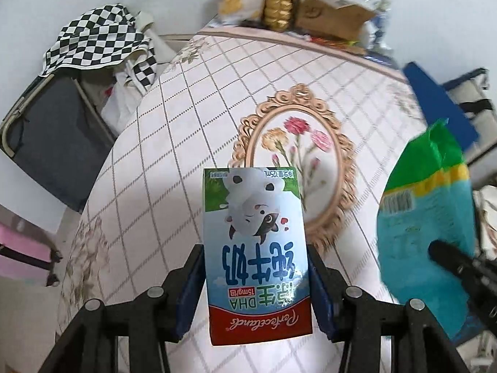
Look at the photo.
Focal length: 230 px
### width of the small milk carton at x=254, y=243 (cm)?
Approximately 4.8 cm.

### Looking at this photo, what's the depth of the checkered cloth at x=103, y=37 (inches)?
Approximately 24.2 in.

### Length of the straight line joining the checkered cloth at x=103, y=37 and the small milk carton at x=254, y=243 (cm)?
Approximately 107.3 cm.

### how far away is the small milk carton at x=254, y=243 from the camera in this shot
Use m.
Approximately 0.103 m.

